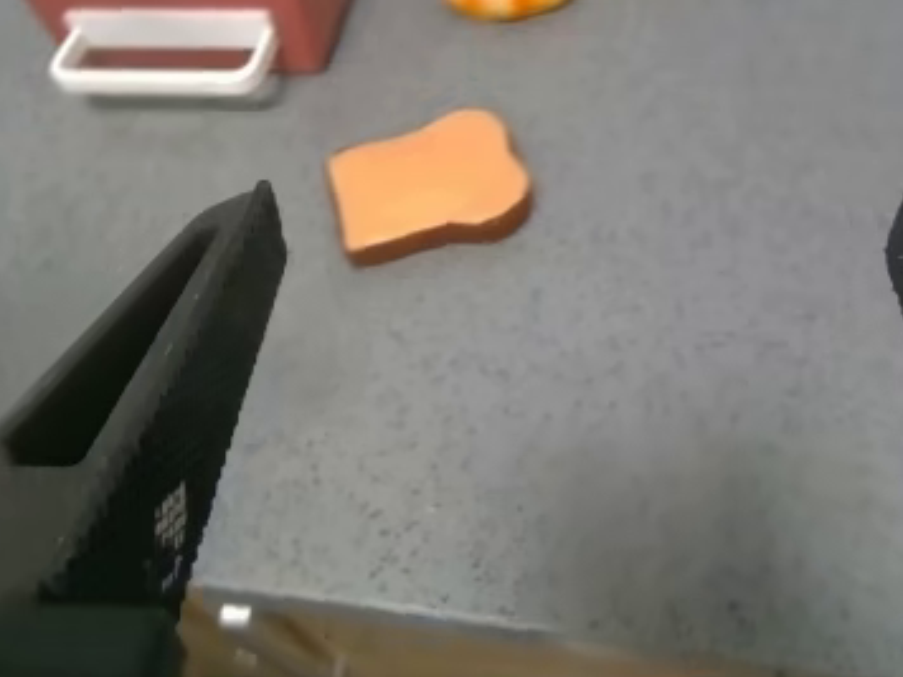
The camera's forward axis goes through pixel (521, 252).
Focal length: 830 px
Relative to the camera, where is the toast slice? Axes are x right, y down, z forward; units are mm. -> (-53, -39, 499)
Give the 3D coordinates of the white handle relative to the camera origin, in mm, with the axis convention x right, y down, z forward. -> (-262, -157, 573)
